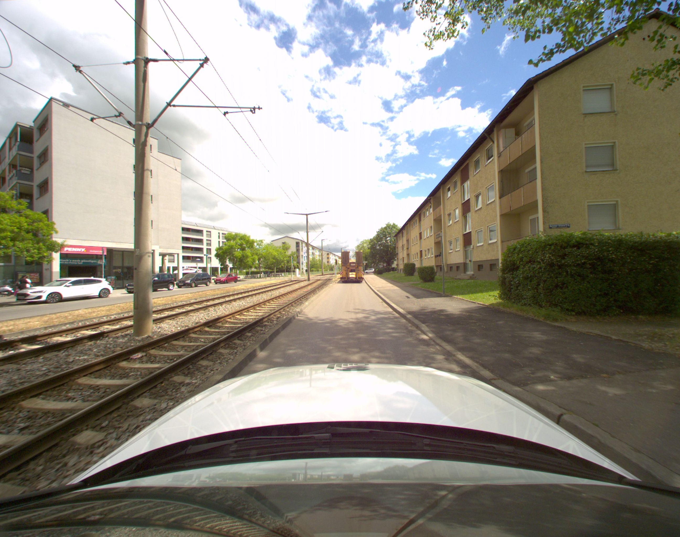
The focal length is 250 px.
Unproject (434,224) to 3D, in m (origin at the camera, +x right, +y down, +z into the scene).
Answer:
(10.89, -5.11, 30.96)

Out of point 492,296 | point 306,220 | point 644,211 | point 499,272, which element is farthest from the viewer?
point 306,220

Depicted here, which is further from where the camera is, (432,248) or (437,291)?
(432,248)

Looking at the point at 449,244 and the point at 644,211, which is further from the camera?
the point at 449,244

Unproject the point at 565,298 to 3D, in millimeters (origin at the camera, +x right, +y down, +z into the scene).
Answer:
(5397, 755, 6216)

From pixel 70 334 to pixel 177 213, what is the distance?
102 ft

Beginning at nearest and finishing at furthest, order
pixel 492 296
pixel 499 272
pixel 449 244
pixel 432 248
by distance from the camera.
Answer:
pixel 499 272 < pixel 492 296 < pixel 449 244 < pixel 432 248

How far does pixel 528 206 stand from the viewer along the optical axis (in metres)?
14.3

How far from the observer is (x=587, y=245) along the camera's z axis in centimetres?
613

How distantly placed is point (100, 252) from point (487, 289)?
32.4 meters

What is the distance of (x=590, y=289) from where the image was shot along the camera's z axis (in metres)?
5.97

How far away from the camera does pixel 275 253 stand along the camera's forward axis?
2029 inches

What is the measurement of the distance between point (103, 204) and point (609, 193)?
3795 cm

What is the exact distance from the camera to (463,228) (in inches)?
892

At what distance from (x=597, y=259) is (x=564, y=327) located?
7.02 ft

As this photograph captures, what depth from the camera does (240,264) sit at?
40872 mm

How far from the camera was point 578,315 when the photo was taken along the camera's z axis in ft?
19.9

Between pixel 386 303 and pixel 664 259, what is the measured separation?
25.3 feet

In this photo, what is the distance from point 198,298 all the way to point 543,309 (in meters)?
15.5

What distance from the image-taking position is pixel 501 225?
1596cm

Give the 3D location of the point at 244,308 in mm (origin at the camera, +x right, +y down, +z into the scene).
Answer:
(-4060, 1661, 10263)

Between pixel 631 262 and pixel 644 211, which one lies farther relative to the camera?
pixel 644 211

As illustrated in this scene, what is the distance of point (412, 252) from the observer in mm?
45436
